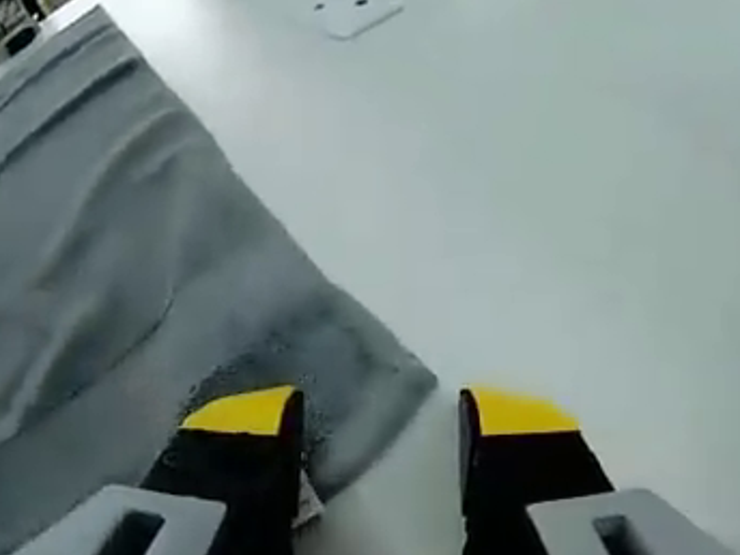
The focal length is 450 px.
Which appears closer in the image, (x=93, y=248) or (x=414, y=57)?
(x=93, y=248)

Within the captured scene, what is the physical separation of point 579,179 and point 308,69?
0.565 feet

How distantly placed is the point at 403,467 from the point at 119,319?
13.5 cm

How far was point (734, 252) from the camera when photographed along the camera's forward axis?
13.4cm

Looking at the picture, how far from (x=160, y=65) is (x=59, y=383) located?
26.5 centimetres

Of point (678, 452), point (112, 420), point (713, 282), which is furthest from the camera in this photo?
point (112, 420)

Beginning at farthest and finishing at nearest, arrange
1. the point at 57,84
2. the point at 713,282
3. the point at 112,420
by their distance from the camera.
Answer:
the point at 57,84 → the point at 112,420 → the point at 713,282

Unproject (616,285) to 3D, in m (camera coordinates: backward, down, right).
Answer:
(-0.143, 0.006, 0.085)

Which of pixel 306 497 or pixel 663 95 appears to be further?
pixel 663 95

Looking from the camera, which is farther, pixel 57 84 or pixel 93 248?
pixel 57 84

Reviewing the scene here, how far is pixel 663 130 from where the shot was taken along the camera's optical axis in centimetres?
17.0

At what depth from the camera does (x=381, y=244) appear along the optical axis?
174 millimetres

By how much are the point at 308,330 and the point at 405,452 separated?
2.20 inches

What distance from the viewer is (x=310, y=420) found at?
0.473ft

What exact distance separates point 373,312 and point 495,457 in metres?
0.083

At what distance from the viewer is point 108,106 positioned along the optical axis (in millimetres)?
287

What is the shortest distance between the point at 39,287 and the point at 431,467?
0.216m

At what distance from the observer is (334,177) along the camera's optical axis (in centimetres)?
19.9

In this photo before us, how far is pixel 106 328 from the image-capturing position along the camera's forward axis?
7.10 inches

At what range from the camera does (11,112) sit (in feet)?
1.150

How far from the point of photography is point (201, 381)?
0.519 ft

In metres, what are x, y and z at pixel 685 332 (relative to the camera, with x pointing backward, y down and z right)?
(-0.127, 0.024, 0.105)

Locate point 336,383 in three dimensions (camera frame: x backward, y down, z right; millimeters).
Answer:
(-149, 36, -11)
